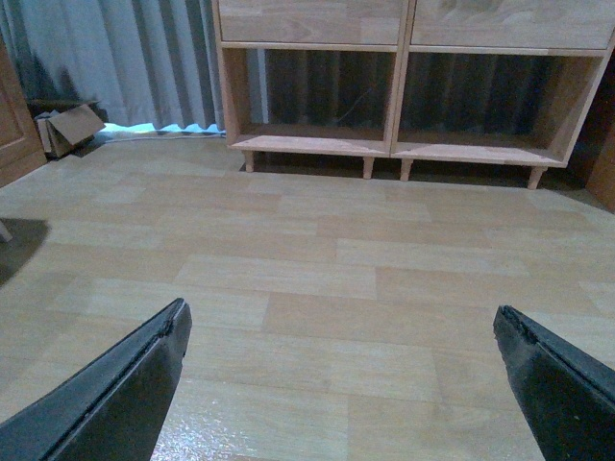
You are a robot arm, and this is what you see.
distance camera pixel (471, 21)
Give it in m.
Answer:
1.102
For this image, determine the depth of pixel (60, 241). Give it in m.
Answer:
1.037
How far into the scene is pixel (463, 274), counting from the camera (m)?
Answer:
0.960
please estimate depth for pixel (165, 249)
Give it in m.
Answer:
1.021
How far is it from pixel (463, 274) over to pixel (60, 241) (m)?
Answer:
1.072
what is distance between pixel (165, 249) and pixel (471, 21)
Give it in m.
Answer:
1.080
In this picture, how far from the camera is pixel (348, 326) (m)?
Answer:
0.802
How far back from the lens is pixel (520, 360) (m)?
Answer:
0.090
